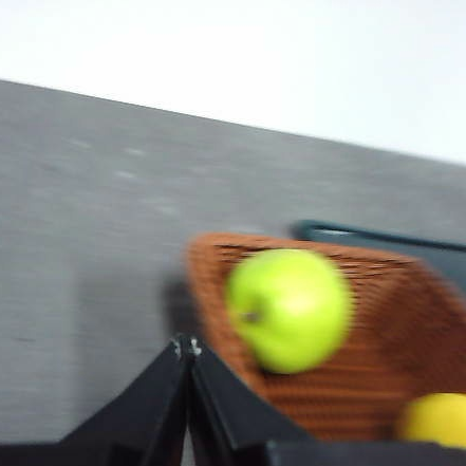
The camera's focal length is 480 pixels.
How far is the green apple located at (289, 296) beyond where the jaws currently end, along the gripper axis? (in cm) 11.7 cm
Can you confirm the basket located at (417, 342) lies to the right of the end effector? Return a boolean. True
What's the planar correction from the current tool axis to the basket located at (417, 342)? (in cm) 15.9 cm right, 10.2 cm down
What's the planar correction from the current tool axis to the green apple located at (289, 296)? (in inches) 2.1 in right, 1.5 in down
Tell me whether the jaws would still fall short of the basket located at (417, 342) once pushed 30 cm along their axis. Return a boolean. False
